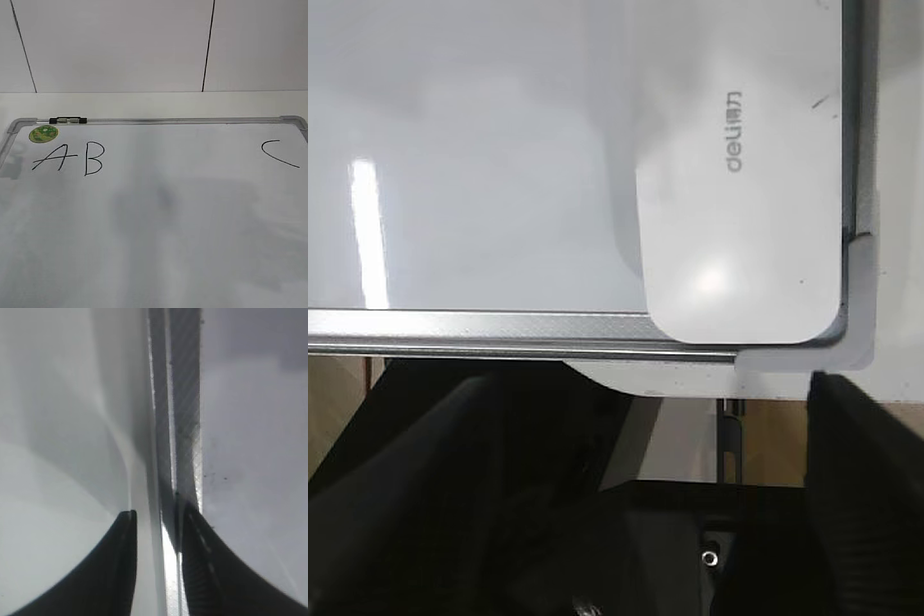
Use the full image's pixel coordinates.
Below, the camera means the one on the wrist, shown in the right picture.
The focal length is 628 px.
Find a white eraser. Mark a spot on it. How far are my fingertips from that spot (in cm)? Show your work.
Where the fingertips would meet: pixel (651, 416), depth: about 12.1 cm
White eraser: pixel (745, 179), depth: about 18.4 cm
Forward = object depth - fingertip depth = 18.4 - 12.1 = 6.3 cm
Right of the fingertips: about 2.7 cm
Down from the fingertips: about -5.6 cm
Distance = sqrt(forward^2 + right^2 + down^2) = sqrt(6.3^2 + 2.7^2 + (-5.6)^2) = 8.9 cm
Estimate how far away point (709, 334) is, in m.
0.202
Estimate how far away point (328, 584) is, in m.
0.061
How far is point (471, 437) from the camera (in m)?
0.102
